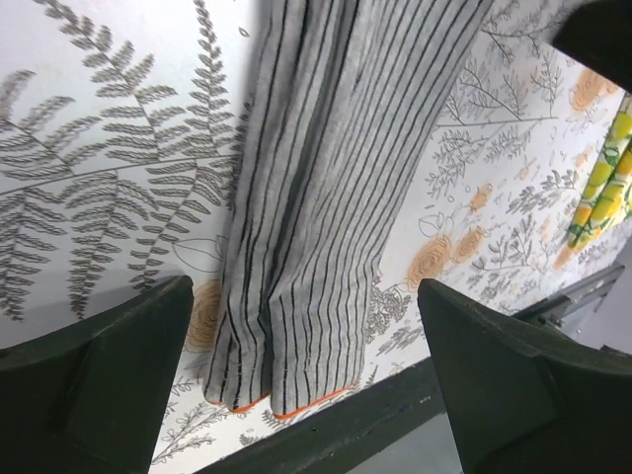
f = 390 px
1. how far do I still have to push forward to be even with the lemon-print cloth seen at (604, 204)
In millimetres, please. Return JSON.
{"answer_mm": 175}
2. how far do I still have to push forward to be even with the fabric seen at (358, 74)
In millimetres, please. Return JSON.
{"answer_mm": 42}
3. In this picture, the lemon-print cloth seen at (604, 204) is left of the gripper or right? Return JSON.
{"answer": "right"}
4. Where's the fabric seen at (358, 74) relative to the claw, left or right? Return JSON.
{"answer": "right"}
